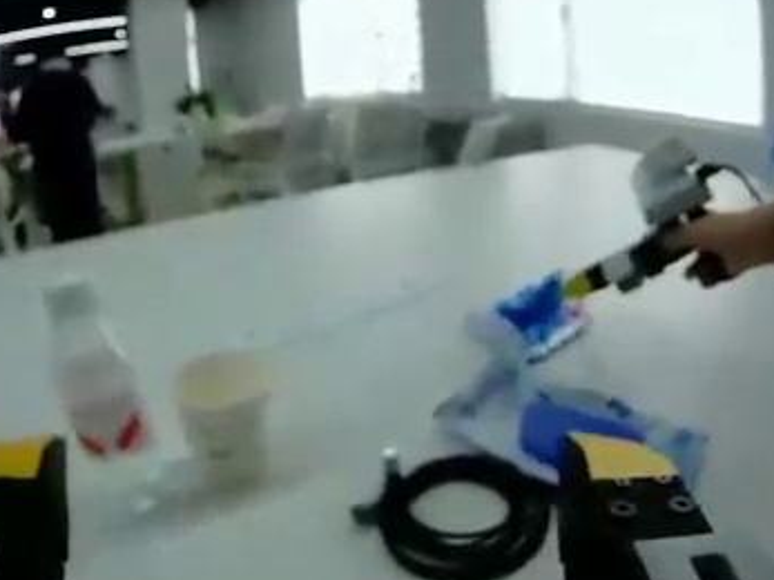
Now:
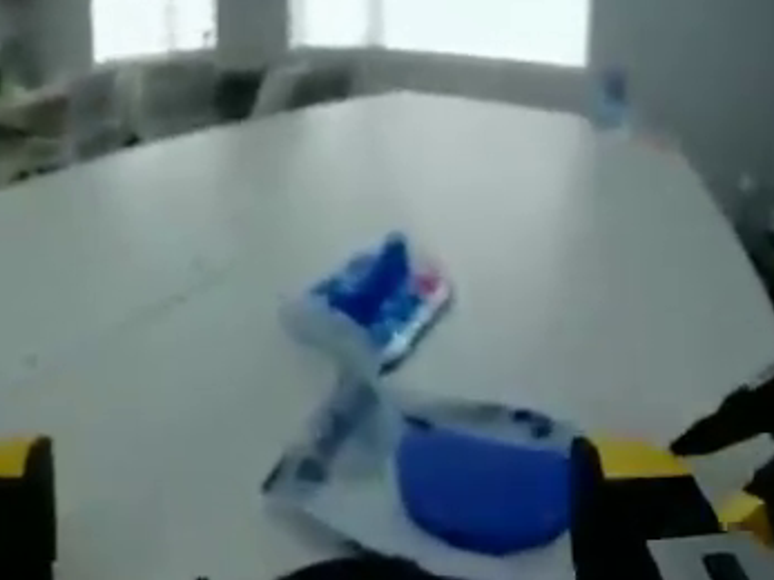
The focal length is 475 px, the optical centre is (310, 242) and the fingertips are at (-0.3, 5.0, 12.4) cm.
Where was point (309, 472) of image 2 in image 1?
[465, 410]
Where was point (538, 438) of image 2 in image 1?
[620, 417]
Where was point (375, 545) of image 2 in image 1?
[498, 453]
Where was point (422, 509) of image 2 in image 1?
[529, 443]
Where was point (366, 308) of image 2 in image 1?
[526, 321]
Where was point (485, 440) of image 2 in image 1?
[584, 413]
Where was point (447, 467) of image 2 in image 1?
[551, 424]
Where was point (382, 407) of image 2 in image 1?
[520, 382]
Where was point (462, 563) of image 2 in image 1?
[548, 472]
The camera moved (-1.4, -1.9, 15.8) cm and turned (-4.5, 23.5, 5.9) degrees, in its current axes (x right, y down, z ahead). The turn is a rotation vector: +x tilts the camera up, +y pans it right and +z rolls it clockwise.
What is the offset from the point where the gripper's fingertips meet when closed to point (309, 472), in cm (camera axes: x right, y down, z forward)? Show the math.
Same point in image 1: (465, 410)
Lens distortion: noticeable, but triangulation still works here
Corrected for the turn = (465, 410) rotated by (4.5, -23.5, -5.9) degrees = (277, 356)
Shift in y = 356 - 472 = -116 px
Pixels from centre = 356 - 242 = 114 px
Depth = (focal length · move down - pixels from centre · move ahead) / shift = (475 · (-1.9) - 114 · 15.8) / (-116) = (-902.5 - 1801.2) / (-116) = -2703.7 / (-116) = 23.3 cm
Right of the camera ≈ 0.0 cm
Down from the camera ≈ 12.3 cm
Offset = (right, down, depth) - fingertips = (0.0, 12.3, 23.3) - (-0.3, 5.0, 12.4) = (0.3, 7.3, 10.9) cm
Between the fingers? no
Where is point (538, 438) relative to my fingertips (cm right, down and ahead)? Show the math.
Same point in image 1: (620, 417)
Lens distortion: too large to triangulate
Depth by eye ≈ 23.6 cm
Right of the camera ≈ 13.3 cm
Down from the camera ≈ 11.4 cm
Offset = (right, down, depth) - fingertips = (13.3, 11.4, 23.6) - (-0.3, 5.0, 12.4) = (13.6, 6.4, 11.2) cm
Between the fingers? no
